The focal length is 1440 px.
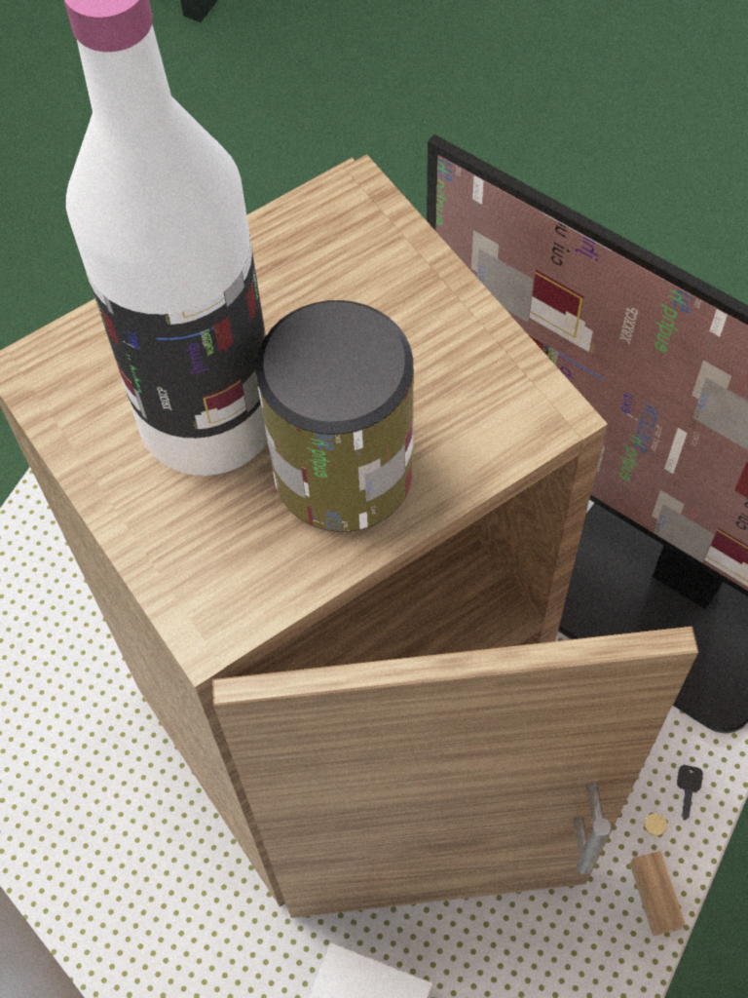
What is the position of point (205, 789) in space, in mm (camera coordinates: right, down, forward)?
(-141, 243, 1204)

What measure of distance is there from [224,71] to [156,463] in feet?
5.950

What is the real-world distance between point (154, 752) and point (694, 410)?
54.6cm

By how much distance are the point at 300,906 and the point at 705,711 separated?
38.3cm

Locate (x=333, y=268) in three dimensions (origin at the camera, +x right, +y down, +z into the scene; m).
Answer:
(-0.023, -0.133, 0.830)

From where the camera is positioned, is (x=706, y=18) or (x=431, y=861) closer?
(x=431, y=861)

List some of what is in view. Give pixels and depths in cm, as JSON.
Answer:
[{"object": "coin", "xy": [655, 825], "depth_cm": 120.0}, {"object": "key", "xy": [689, 786], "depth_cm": 121.3}]

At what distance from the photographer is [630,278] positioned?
37.86 inches

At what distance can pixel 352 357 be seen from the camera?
0.671 m

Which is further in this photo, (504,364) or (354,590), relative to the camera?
(504,364)

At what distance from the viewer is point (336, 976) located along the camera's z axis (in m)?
1.114

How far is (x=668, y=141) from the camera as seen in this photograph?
2347 millimetres

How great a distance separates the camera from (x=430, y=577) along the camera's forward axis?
101.6 cm

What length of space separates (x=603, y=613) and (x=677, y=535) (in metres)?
0.126

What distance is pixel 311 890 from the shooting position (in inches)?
42.90

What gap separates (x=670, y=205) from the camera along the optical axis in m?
2.288

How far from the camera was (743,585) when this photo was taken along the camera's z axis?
1.181 metres

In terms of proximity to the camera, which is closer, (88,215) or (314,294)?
(88,215)
